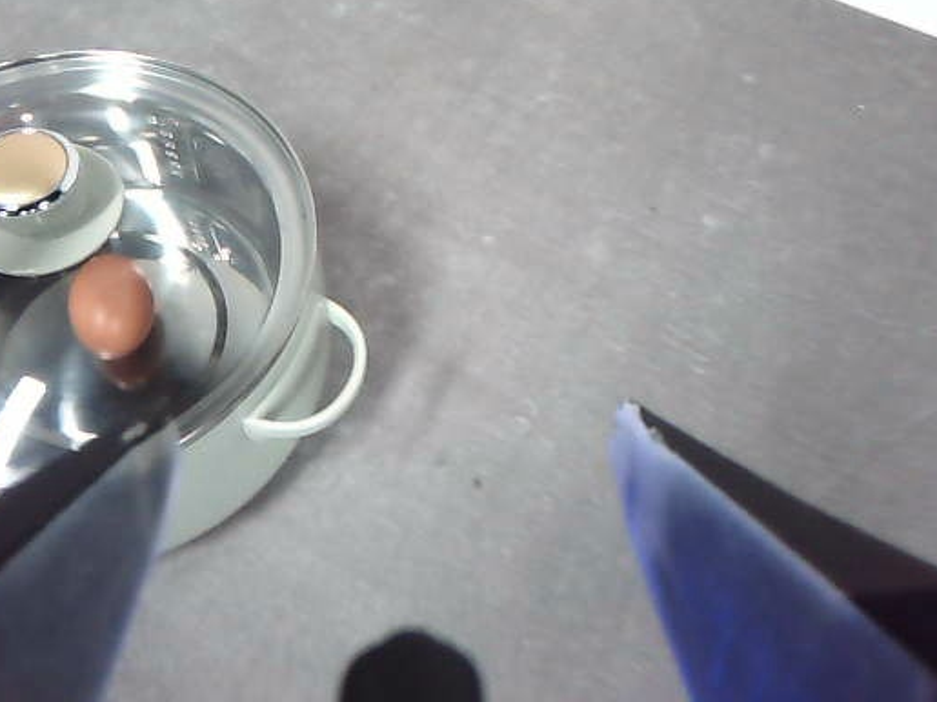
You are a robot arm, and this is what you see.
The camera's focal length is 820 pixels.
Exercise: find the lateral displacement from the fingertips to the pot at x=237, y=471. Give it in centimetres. 7.6 centimetres to the left, more or less.
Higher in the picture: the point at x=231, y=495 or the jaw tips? In the picture, the jaw tips appear higher than the point at x=231, y=495.
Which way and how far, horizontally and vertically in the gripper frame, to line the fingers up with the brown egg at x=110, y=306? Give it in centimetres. Go 14.8 centimetres to the left and 10.2 centimetres down.
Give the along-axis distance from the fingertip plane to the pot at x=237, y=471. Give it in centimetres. Approx. 21.4 centimetres.
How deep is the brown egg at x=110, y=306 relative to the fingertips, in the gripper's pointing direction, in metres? The brown egg at x=110, y=306: 0.272 metres.
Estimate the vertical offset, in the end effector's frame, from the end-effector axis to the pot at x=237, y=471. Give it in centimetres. The gripper's vertical error to the pot at x=237, y=471, expressed in its own frame, is 16.3 centimetres down.
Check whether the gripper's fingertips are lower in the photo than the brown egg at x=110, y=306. Yes.
